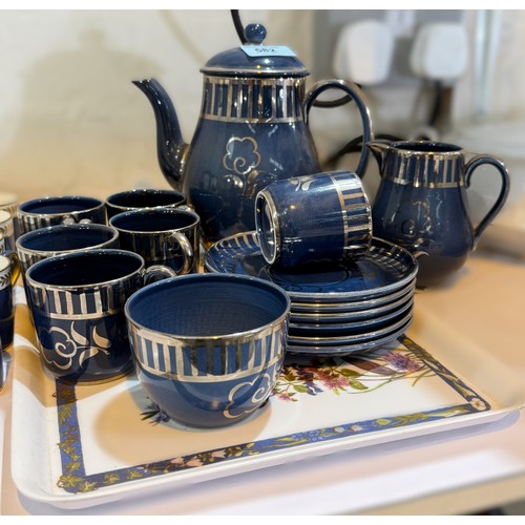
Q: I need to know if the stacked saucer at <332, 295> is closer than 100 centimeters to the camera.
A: Yes
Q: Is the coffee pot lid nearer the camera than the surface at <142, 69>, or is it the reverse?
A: coffee pot lid
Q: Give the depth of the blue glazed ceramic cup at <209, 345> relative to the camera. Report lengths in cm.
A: 52.8
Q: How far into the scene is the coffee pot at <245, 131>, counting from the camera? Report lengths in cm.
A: 71.8
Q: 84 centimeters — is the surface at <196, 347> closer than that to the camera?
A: Yes
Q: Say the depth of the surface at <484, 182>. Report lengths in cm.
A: 80.5
